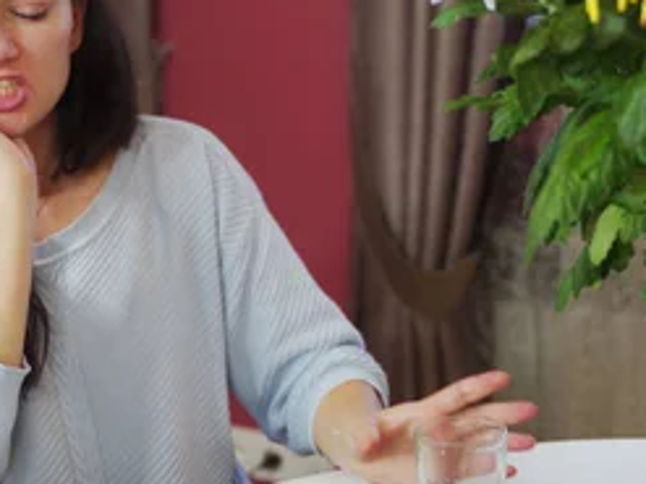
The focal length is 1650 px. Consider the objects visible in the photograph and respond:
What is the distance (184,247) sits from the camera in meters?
1.87

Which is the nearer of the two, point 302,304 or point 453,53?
point 302,304

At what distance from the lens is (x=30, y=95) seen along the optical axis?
5.75 ft

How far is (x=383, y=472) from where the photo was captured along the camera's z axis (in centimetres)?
151

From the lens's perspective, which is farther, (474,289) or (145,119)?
(474,289)

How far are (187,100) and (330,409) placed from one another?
58.0 inches

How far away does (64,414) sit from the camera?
5.62ft

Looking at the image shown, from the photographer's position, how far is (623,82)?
1.02m

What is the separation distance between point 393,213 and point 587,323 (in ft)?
1.21

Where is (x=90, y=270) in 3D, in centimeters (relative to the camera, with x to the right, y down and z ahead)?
(-25, 3, 178)

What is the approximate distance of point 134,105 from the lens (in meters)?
1.91

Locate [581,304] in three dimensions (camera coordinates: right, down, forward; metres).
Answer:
(0.43, 0.10, 2.72)

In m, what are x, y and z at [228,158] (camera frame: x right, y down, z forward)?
(-0.11, -0.10, 1.93)

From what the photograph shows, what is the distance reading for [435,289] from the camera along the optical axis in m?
2.78

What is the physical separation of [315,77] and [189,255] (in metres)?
1.13

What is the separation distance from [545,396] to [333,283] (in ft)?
1.48

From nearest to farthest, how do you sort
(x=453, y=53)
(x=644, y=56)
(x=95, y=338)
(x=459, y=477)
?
(x=644, y=56), (x=459, y=477), (x=95, y=338), (x=453, y=53)

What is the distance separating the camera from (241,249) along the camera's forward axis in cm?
189

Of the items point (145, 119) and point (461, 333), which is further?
point (461, 333)

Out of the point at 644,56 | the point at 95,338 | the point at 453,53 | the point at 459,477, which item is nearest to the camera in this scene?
the point at 644,56

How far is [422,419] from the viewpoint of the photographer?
153cm

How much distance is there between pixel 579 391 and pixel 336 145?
0.61 metres

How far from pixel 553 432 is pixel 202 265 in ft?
3.64
